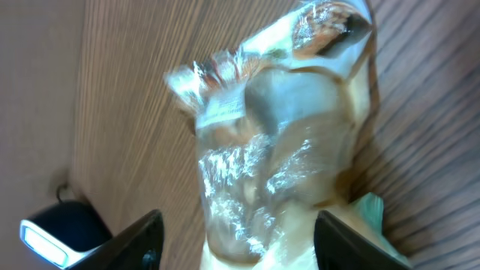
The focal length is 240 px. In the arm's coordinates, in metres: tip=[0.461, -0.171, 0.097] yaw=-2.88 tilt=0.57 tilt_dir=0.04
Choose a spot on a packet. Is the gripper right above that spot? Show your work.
Packet: at (274, 97)
Going straight down, the gripper lands at: (296, 163)
Gap right in the image ≈ -0.019 m
Gap up in the image ≈ 0.038 m
Image right, in the arm's axes = (cos(yaw), sin(yaw)) = (cos(-2.88), sin(-2.88)) = (-0.966, -0.259)
Image up, in the arm's axes = (-sin(yaw), cos(yaw)) = (0.259, -0.966)
Move = gap right × image right + gap up × image up = -0.019 × (-0.966, -0.259) + 0.038 × (0.259, -0.966) = (0.028, -0.032) m
Goal = tip + move = (0.461, -0.171) + (0.028, -0.032) = (0.489, -0.203) m
Length of the move = √(0.028² + (-0.032)²) = 0.043 m
Lined up (within 0.02 m)? 0.043 ≥ 0.02, so no
